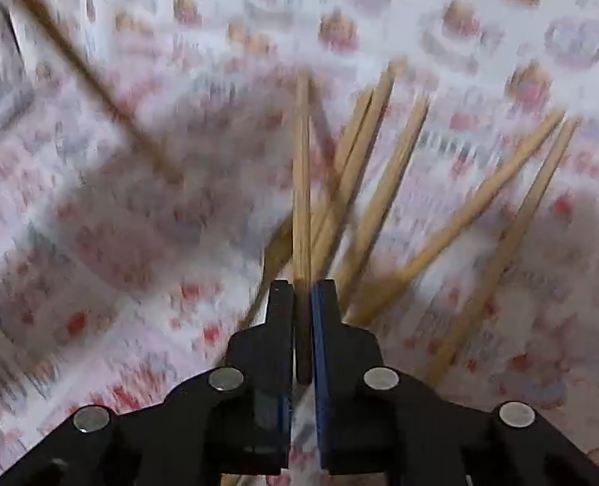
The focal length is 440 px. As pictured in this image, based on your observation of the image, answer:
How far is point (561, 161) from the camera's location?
205 mm

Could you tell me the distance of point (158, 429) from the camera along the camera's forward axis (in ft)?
0.212

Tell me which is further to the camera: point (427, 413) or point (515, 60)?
point (515, 60)

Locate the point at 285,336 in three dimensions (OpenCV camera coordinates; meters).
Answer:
(-0.003, 0.020, 0.093)

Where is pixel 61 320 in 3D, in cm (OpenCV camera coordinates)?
(-11.3, 4.1, 18.6)

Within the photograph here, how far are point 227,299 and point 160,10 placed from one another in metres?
0.273

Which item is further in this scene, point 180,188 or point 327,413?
point 180,188

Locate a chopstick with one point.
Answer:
(301, 170)

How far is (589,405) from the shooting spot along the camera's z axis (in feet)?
0.423

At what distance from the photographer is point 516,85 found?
0.764ft

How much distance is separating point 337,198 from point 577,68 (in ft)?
0.537

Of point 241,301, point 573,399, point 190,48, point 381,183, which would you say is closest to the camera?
point 573,399

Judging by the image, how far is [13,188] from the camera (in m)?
0.259

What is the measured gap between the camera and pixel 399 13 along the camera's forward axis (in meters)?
0.235

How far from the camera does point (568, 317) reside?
15.3 cm

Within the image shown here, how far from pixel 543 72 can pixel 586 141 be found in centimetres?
4.9

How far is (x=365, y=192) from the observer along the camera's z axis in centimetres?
21.3

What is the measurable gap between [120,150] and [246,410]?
0.236 metres
